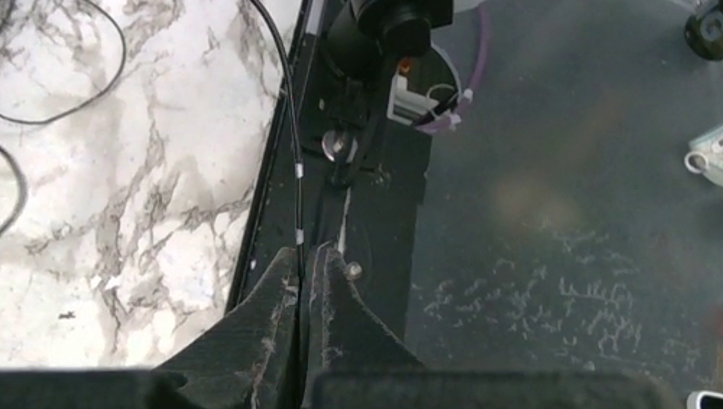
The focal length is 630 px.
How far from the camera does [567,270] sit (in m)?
0.549

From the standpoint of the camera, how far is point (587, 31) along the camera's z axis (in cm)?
67.5

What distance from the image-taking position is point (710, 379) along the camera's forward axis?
57.8 cm

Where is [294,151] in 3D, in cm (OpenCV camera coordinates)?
(-5.1, -4.1, 47.3)

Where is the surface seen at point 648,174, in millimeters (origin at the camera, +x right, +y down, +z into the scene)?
(288, -31, 637)

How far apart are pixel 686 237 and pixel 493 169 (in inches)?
8.97

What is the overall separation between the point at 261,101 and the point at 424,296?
0.641 feet

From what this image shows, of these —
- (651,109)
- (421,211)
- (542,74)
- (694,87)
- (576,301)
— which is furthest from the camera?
(694,87)

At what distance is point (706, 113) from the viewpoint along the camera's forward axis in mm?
714

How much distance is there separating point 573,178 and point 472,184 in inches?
4.59

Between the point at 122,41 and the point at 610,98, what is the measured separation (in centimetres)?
47.9

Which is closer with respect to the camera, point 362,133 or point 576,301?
point 362,133

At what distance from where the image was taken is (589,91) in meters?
0.643

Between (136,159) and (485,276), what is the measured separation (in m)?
0.283

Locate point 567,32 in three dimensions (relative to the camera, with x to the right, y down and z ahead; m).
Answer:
(0.217, -0.182, 0.660)

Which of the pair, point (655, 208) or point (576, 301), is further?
point (655, 208)

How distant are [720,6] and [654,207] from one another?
25.9 cm

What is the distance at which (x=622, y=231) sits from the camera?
59.4 cm

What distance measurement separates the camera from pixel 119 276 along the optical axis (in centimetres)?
39.4

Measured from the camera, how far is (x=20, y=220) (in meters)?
0.381

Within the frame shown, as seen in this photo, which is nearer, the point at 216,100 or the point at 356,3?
the point at 356,3

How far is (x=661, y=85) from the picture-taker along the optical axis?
2.281 ft

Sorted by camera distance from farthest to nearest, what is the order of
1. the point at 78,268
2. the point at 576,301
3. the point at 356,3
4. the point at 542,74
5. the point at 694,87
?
the point at 694,87, the point at 542,74, the point at 576,301, the point at 356,3, the point at 78,268
